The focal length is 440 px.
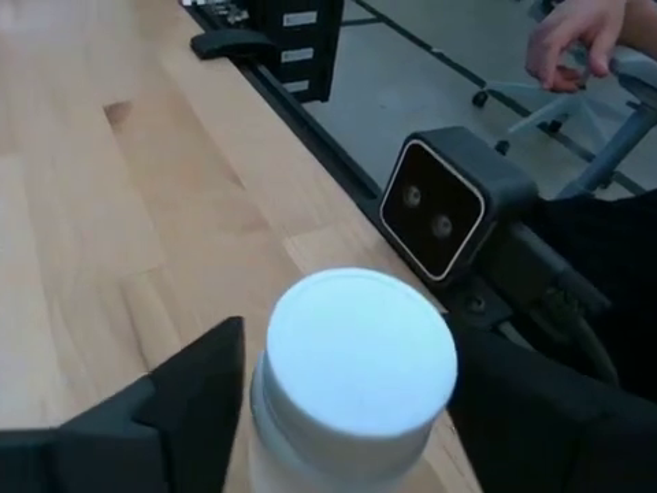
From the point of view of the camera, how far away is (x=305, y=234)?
0.650 ft

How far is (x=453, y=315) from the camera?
177mm

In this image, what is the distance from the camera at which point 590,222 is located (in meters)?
0.484

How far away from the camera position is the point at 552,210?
0.511m

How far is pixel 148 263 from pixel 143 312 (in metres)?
0.024

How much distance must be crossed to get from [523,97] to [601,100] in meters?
0.294

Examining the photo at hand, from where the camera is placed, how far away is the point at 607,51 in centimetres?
63.2

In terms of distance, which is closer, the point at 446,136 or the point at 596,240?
the point at 446,136

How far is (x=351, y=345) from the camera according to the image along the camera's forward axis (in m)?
0.081

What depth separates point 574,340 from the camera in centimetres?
15.2

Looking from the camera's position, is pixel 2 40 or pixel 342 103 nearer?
pixel 2 40

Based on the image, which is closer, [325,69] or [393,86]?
[325,69]

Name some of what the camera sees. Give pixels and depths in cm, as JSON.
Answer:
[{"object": "white pill bottle", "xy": [357, 359], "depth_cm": 8.0}]

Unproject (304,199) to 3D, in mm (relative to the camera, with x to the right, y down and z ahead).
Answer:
(-12, -23, 214)

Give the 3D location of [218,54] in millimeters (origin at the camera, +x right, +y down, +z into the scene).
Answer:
(-77, -133, 302)

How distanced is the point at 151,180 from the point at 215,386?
158 millimetres

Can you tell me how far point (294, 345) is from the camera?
0.260ft

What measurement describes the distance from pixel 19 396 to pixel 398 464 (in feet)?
0.400
